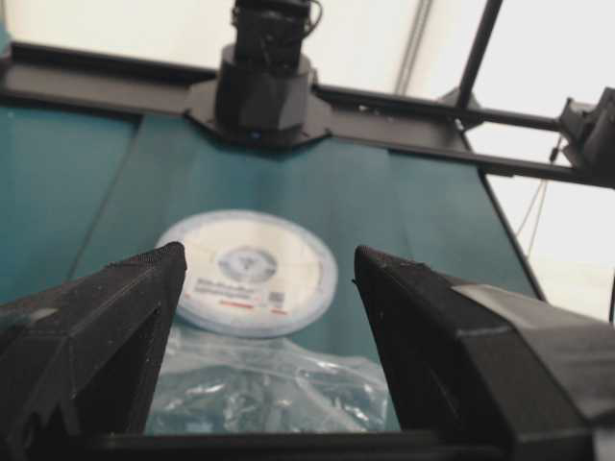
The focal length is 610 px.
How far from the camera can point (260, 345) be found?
514mm

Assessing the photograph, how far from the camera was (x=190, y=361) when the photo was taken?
486 mm

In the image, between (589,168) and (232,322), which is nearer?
(232,322)

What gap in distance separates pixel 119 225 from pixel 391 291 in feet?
1.717

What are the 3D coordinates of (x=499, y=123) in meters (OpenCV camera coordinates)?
(0.318, -0.162, 0.955)

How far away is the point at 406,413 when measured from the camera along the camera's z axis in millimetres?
131

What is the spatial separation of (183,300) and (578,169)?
0.595 meters

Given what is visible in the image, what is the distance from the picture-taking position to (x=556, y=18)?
1.329m

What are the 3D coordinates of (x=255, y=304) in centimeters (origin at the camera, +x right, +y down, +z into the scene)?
(-3.6, 7.0, 54.4)

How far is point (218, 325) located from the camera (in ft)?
1.714

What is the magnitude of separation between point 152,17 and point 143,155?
2.428 ft

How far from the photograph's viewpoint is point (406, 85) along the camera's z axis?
143.7 cm

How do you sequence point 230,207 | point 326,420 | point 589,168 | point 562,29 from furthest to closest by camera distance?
1. point 562,29
2. point 589,168
3. point 230,207
4. point 326,420

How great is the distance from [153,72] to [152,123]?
15.5 cm

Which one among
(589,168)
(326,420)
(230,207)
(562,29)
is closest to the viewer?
(326,420)

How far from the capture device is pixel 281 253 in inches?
23.78

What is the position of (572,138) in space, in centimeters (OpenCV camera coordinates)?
(41.2, -13.1, 90.8)

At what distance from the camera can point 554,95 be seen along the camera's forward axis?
142.4cm

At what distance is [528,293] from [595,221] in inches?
43.39

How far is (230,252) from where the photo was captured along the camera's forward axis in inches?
23.35

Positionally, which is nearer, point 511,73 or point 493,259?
point 493,259

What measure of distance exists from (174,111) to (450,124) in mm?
412

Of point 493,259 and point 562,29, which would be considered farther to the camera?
point 562,29
